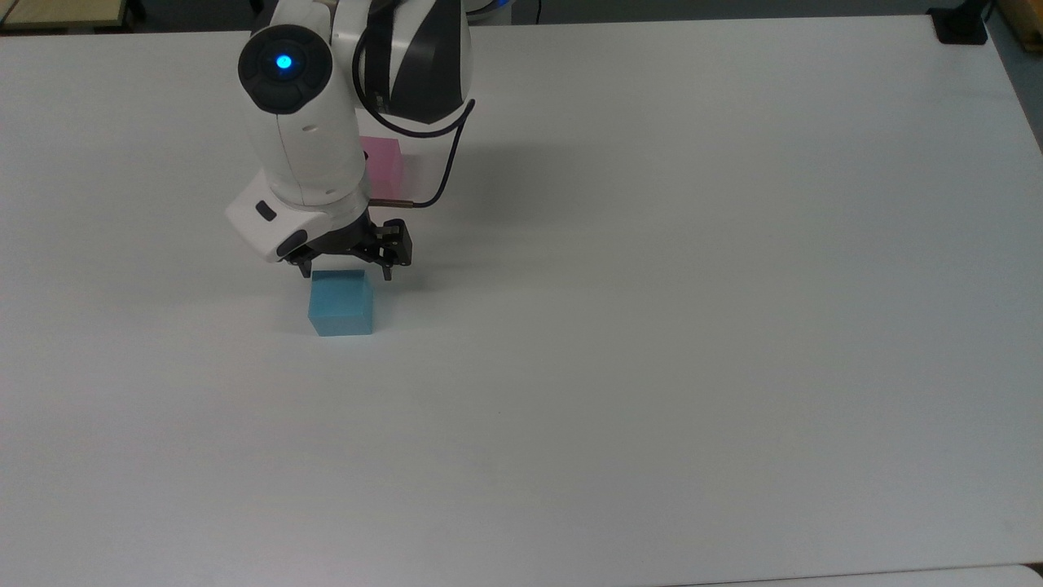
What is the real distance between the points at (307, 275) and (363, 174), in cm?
23.0
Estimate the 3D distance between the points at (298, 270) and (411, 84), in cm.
31.3
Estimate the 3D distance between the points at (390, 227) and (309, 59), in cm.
25.1
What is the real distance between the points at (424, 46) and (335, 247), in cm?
22.4
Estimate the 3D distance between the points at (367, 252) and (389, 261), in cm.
3.3
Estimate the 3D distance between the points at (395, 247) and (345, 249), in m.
0.06
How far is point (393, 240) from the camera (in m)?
0.76
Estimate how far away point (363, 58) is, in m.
0.59
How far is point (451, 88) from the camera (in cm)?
61.6
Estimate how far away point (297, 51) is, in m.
0.54
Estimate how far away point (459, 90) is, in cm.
62.4
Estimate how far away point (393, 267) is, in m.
0.82
